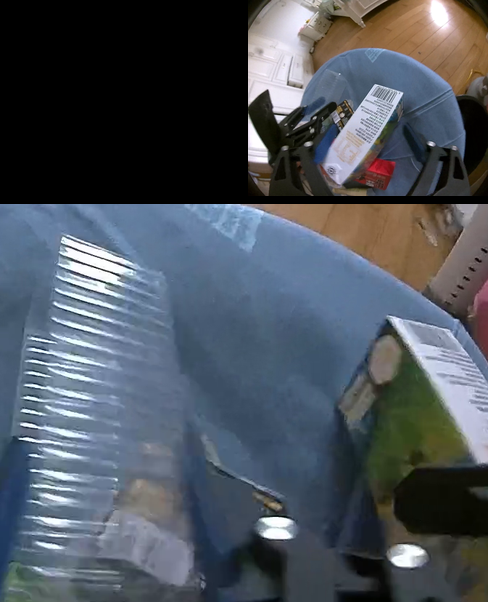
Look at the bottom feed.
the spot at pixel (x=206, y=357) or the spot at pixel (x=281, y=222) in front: the spot at pixel (x=206, y=357)
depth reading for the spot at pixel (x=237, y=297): 180 millimetres
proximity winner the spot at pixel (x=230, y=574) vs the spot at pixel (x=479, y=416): the spot at pixel (x=230, y=574)
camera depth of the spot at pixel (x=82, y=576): 92 millimetres
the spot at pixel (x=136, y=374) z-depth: 139 millimetres
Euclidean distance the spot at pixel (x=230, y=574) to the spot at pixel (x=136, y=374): 79 millimetres
